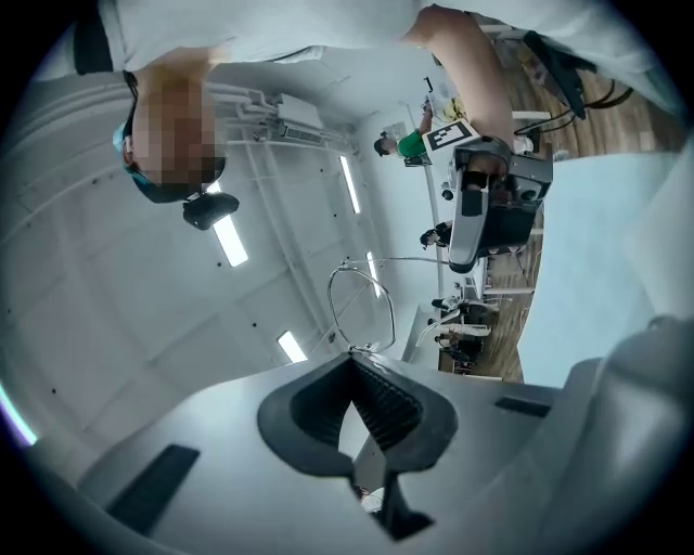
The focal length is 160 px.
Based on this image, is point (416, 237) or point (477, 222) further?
point (416, 237)

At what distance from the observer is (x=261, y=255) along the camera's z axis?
2.436 m

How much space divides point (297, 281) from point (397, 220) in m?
3.330

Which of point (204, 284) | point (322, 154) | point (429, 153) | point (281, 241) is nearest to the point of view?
point (429, 153)

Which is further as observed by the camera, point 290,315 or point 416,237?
point 416,237

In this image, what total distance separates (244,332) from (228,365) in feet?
1.838

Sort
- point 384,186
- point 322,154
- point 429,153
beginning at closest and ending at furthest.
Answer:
point 429,153 < point 322,154 < point 384,186

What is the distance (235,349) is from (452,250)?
2.794m

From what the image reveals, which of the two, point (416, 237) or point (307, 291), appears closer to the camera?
point (307, 291)

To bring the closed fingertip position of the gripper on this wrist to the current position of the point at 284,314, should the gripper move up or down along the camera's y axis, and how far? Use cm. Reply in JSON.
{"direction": "down", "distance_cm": 64.2}

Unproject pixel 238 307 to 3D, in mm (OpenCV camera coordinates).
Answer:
(-1633, 469, 2089)

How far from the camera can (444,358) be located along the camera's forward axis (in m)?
4.287

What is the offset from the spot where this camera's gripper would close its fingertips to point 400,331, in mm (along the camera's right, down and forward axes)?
(1389, 1490, 4146)

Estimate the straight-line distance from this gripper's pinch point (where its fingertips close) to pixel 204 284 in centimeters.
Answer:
251.0

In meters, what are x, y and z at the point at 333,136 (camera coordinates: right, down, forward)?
(-0.399, -3.373, 3.227)

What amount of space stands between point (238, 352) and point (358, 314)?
2914mm

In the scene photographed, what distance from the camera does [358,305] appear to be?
424.9cm

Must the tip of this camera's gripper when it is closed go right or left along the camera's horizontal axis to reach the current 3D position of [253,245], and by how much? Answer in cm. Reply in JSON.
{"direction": "left", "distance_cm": 151.8}

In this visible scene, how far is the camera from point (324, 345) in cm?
327.4

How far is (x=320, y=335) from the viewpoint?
324.5 cm

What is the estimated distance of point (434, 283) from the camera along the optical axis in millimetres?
4668

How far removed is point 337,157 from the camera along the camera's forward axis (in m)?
3.820

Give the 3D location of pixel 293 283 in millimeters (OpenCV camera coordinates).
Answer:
(-1038, 150, 2895)

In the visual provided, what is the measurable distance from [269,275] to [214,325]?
1.128 metres

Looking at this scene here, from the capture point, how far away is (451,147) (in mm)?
150

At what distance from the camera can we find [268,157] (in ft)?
7.585

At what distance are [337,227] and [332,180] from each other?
1233 millimetres
